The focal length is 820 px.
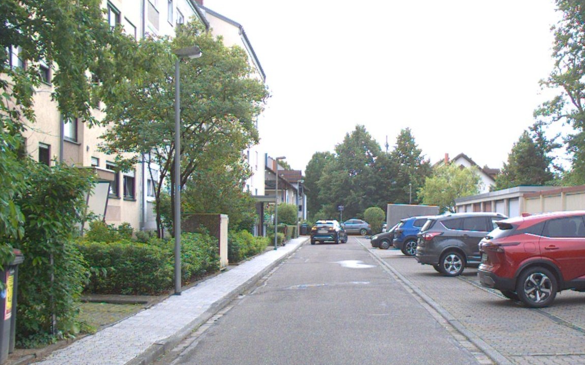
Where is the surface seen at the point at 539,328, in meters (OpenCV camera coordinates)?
(3.50, 1.97, 11.41)

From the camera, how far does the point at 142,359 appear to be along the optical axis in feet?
28.6

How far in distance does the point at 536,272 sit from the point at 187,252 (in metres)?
7.25

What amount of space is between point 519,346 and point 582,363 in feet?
4.30

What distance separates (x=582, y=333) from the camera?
10.8m

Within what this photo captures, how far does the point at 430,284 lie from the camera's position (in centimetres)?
1926

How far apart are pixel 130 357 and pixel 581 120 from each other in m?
48.2

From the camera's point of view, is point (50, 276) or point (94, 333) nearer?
point (50, 276)

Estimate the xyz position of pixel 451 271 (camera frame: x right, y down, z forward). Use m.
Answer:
(4.44, 2.37, 22.74)

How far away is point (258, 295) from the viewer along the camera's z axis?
16989 mm

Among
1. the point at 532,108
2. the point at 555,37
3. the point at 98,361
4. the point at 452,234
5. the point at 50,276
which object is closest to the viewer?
the point at 98,361

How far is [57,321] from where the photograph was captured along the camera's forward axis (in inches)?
373

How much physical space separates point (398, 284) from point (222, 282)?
4.09 m

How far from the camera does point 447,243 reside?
2274cm

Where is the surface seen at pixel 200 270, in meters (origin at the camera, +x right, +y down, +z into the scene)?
(-2.21, 2.02, 19.85)

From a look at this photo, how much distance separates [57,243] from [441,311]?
676cm

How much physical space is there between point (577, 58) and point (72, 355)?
46965 millimetres

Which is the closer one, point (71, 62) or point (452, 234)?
point (71, 62)

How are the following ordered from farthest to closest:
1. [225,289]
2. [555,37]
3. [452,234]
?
[555,37] → [452,234] → [225,289]

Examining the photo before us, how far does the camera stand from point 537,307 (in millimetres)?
14054

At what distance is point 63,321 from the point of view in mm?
9546

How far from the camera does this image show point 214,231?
2277cm

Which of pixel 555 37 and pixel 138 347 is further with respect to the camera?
pixel 555 37
